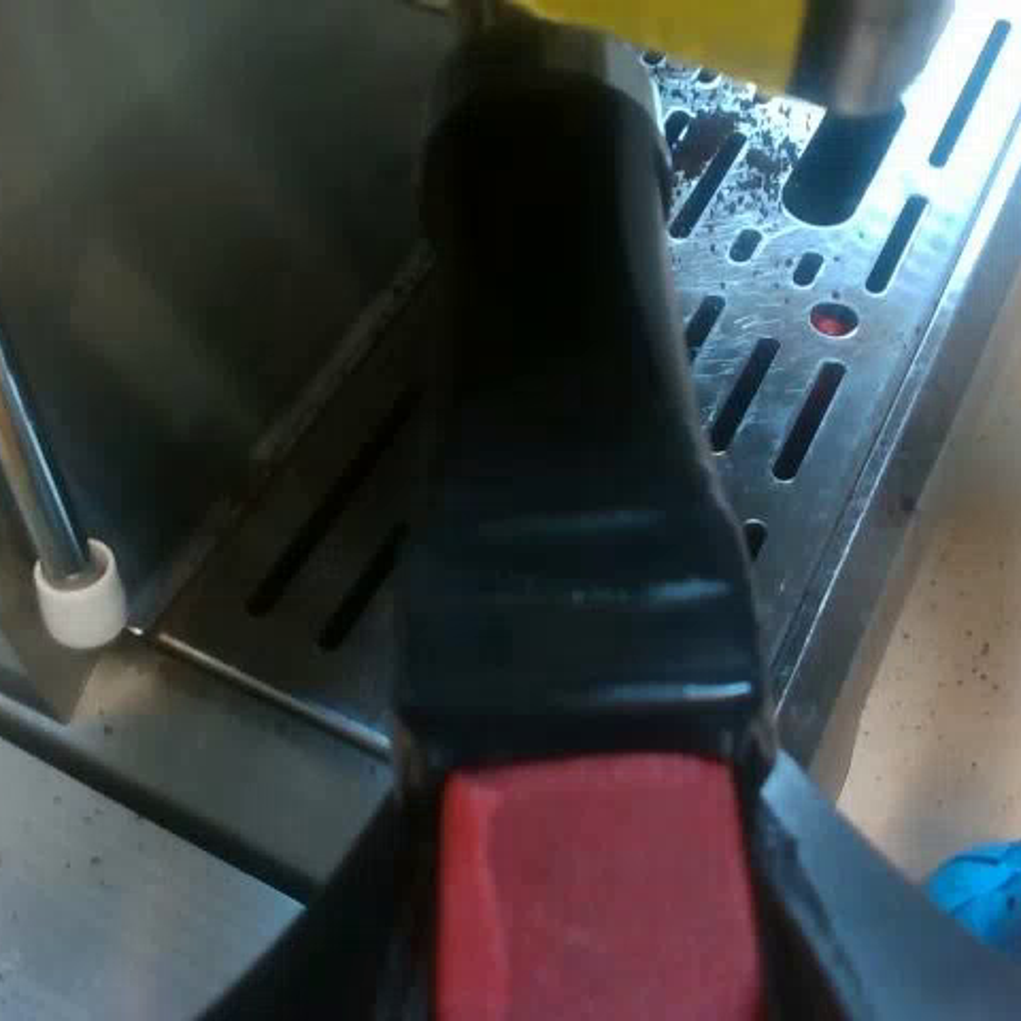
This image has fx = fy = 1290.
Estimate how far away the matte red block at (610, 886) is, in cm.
8.6
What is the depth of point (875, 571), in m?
0.264
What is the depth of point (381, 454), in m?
0.275
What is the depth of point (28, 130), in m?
0.168
